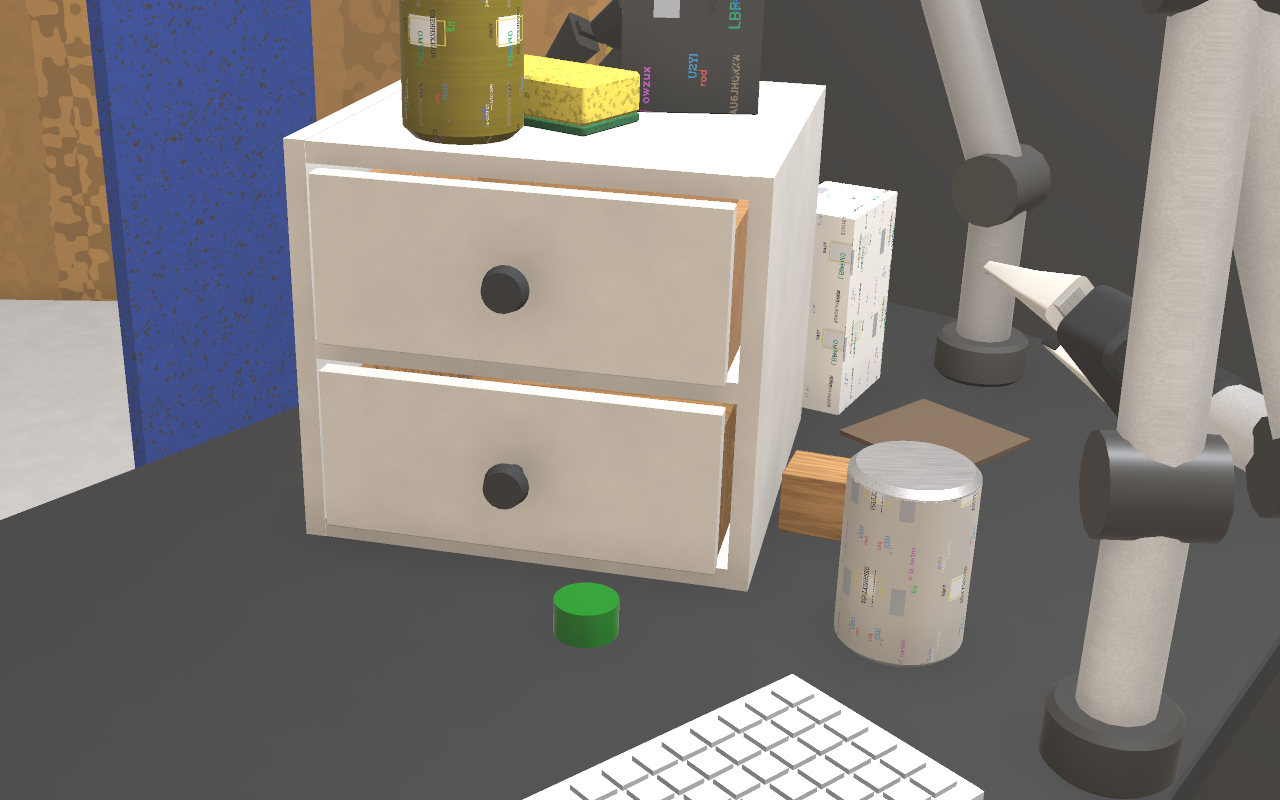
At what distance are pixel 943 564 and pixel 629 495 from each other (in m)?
0.192

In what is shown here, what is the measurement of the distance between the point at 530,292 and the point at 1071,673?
37.4 cm

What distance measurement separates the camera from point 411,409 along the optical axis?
92.5cm

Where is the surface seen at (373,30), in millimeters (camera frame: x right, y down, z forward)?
(-662, -917, 3805)

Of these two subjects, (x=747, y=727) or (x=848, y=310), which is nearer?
(x=747, y=727)

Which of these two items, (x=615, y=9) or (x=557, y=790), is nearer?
(x=557, y=790)

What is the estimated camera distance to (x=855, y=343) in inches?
47.15

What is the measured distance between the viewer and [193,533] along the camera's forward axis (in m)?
0.984

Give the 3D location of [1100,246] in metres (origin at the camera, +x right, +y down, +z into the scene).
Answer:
(0.423, -0.141, 1.407)

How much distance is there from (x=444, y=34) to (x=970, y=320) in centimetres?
57.0

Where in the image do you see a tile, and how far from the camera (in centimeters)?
(937, 431), 116.4 centimeters

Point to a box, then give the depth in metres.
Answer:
[847, 294], 1.159 metres

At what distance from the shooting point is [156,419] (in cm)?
304.0

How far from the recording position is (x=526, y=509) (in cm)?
93.3

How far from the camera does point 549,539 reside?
93.8cm

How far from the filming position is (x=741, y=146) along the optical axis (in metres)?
0.908

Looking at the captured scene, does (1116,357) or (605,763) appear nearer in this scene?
(605,763)

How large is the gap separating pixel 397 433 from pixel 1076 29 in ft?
2.526

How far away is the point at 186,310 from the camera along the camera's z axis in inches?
119.39
